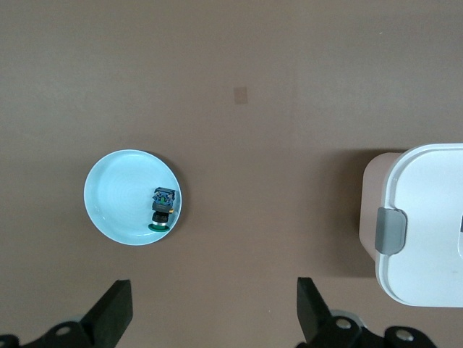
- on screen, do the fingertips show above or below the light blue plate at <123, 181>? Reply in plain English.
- The fingertips appear below the light blue plate at <123, 181> in the image.
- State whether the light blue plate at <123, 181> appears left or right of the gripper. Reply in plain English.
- Compared with the jaws, the light blue plate at <123, 181> is off to the left.
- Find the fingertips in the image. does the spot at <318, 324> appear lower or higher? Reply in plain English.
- The spot at <318, 324> is lower in the image.
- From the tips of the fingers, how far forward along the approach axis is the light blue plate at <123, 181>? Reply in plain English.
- The axial distance from the jaws to the light blue plate at <123, 181> is 37.5 centimetres.
